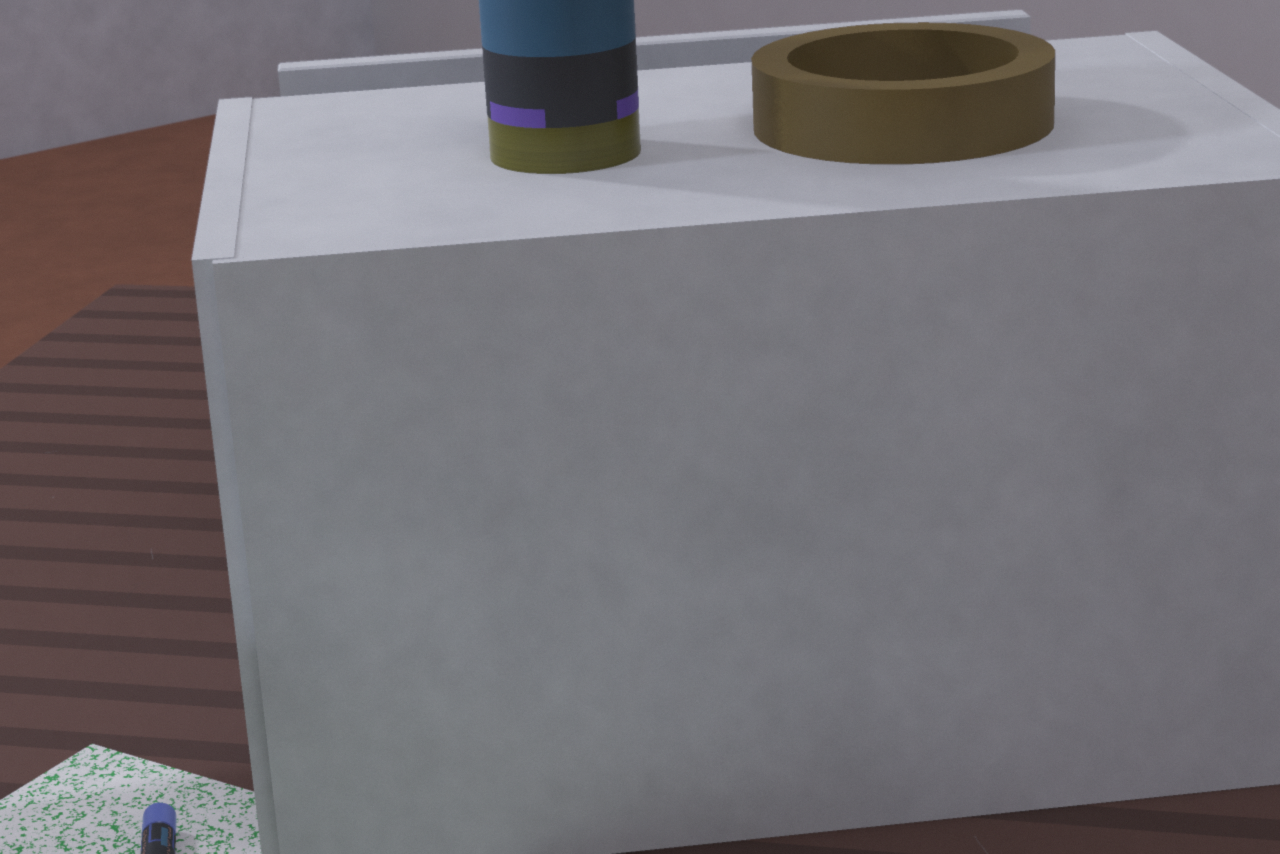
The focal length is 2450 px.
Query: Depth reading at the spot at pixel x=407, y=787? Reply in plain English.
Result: About 77.2 centimetres from the camera.
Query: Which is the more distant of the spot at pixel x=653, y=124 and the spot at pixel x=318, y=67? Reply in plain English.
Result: The spot at pixel x=318, y=67 is deeper.
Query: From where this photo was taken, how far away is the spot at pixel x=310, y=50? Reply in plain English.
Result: That's 465.0 centimetres.
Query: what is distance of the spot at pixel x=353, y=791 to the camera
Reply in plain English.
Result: The spot at pixel x=353, y=791 sits about 77.0 centimetres away.
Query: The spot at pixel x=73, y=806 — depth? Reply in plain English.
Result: Maybe 83.5 centimetres.
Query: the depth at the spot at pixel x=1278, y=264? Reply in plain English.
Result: Somewhere near 74.5 centimetres.
